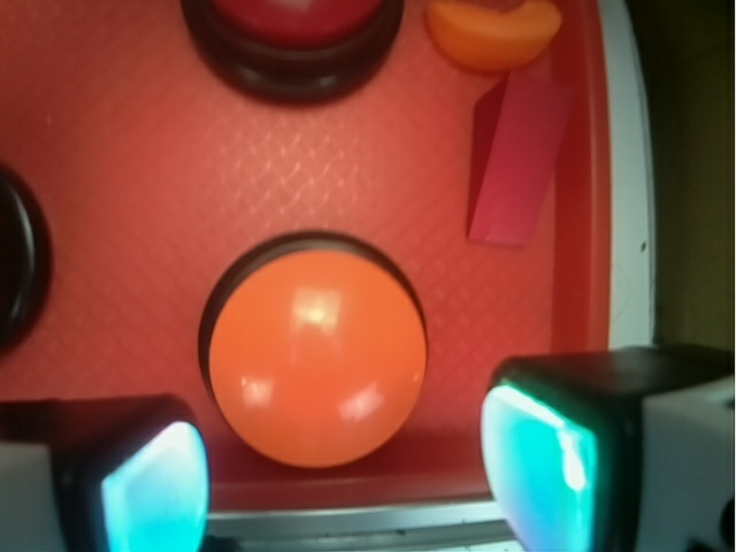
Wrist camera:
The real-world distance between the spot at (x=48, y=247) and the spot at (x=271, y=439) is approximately 4 inches.
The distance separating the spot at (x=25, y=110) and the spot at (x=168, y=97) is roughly 2 inches.
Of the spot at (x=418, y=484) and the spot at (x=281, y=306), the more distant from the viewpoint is the spot at (x=418, y=484).
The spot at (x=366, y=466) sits 6 inches from the camera.
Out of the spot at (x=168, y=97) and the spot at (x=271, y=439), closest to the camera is the spot at (x=271, y=439).
